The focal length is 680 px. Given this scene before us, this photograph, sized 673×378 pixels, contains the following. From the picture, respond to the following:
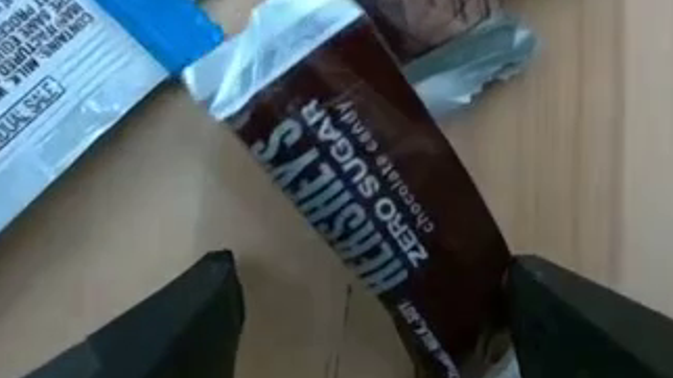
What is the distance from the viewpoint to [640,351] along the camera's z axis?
0.242 feet

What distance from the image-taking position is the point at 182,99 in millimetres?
111

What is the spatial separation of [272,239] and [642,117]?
3.02 inches

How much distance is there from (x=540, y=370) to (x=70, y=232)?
7.3 cm

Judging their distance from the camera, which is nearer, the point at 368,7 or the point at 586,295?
the point at 586,295

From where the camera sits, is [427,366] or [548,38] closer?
[427,366]

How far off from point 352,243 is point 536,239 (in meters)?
0.042

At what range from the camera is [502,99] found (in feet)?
0.413

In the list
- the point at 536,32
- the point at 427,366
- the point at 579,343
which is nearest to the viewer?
the point at 579,343

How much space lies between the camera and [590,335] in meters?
0.082

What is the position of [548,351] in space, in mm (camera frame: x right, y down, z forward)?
(28, 22, 93)

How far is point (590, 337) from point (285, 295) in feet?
0.160

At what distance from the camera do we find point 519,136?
0.126 m

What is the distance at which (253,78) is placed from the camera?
9.3 centimetres

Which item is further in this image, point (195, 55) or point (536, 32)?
point (536, 32)

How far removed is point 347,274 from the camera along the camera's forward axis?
115mm

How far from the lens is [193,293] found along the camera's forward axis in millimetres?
89

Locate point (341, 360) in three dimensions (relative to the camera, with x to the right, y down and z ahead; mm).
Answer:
(1, 28, 113)

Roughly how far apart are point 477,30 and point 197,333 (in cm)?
7.0

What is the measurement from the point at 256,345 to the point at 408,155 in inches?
1.55

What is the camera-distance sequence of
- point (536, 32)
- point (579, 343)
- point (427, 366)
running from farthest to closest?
point (536, 32) → point (427, 366) → point (579, 343)

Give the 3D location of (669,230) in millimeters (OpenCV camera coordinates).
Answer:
(64, 8, 132)

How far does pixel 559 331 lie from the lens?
90 millimetres
